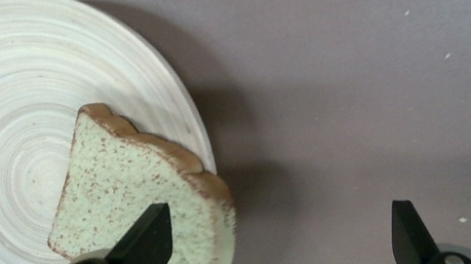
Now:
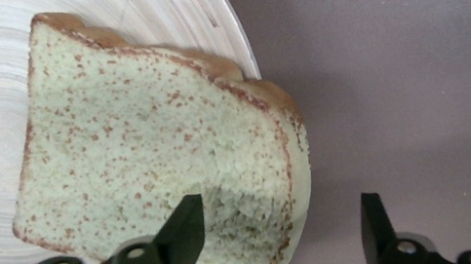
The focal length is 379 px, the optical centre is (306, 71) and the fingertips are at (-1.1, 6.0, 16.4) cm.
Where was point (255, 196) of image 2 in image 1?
[194, 251]
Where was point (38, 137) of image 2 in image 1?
[72, 184]
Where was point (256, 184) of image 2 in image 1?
[196, 243]
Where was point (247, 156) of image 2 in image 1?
[193, 224]
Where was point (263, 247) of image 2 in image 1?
out of view
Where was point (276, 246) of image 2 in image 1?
out of view
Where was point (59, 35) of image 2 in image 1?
[94, 123]
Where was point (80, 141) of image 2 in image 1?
[97, 192]
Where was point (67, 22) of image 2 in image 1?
[100, 113]
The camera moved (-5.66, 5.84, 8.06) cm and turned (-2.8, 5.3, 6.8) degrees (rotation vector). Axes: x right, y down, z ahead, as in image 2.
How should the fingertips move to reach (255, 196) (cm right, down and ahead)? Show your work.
In image 1: (194, 251)
Lens distortion: small
Without the rotation = (194, 251) rotated by (2.8, -5.3, -6.8) degrees = (179, 248)
Disparity in x = 179 − 255 = -76 px
Pixels from centre = 179 − 306 = -127 px
Depth = (focal length × move right − pixels from centre × move ahead) / disparity = (379 × (-5.66) − (-127) × 8.06) / (-76) = (-2145.14 − (-1023.62)) / (-76) = -1121.52 / (-76) = 14.8 cm
Right of the camera = (x − centre x) × depth / focal length = (255 − 306) × 14.8 / 379 = -2.0 cm
Down from the camera = (y − centre y) × depth / focal length = (196 − 71) × 14.8 / 379 = 4.9 cm
Offset = (right, down, depth) − fingertips = (-2.0, 4.9, 14.8) − (-1.1, 6.0, 16.4) = (-0.9, -1.1, -1.6) cm
Would the fingertips close on that exact spot? maybe
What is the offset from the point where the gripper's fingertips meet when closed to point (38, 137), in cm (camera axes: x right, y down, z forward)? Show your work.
In image 1: (72, 184)
Lens distortion: small
Without the rotation = (72, 184) rotated by (2.8, -5.3, -6.8) degrees = (40, 201)
Disparity in y = 201 − 137 = 64 px
Pixels from centre = 201 − 71 = 130 px
Depth = (focal length × move down − pixels from centre × move ahead) / disparity = (379 × 5.84 − 130 × 8.06) / 64 = (2213.36 − 1047.8) / 64 = 1165.56 / 64 = 18.2 cm
Right of the camera ≈ -13.1 cm
Down from the camera ≈ 3.2 cm
Offset = (right, down, depth) − fingertips = (-13.1, 3.2, 18.2) − (-1.1, 6.0, 16.4) = (-12.0, -2.8, 1.8) cm
Would the fingertips close on that exact spot? no
